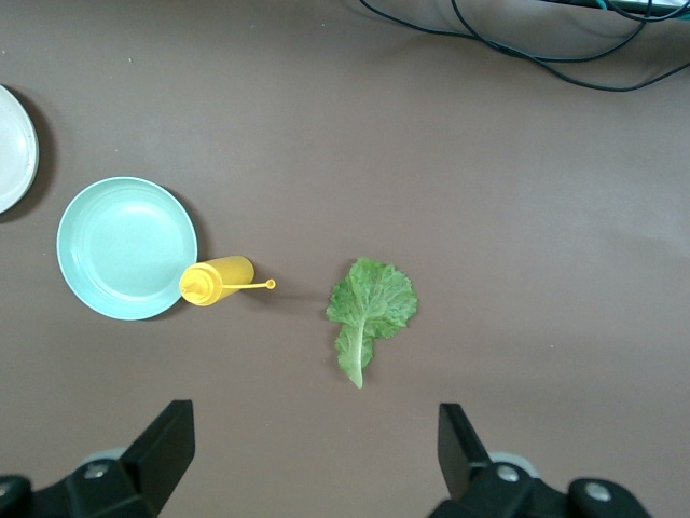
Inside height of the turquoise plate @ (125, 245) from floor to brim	1.7 centimeters
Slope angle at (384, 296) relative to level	12°
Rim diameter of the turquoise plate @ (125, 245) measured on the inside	18.1 centimeters
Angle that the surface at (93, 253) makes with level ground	6°
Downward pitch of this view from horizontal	85°
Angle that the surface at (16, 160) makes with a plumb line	87°
